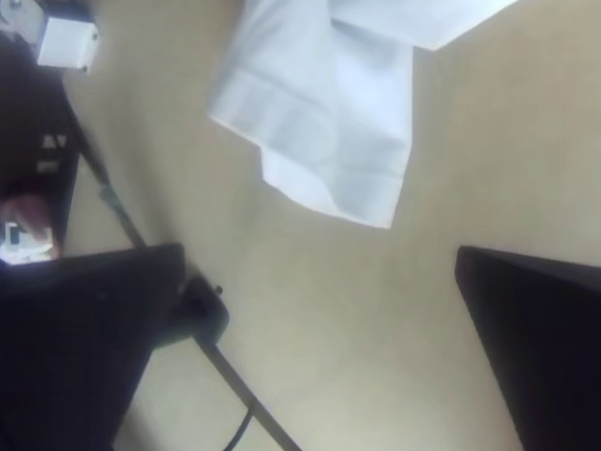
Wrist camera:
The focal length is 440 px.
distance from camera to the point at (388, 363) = 9.1 inches.
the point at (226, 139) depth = 11.3 inches.
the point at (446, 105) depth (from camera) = 7.4 inches.
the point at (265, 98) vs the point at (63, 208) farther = The point at (63, 208).
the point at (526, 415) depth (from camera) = 3.0 inches.
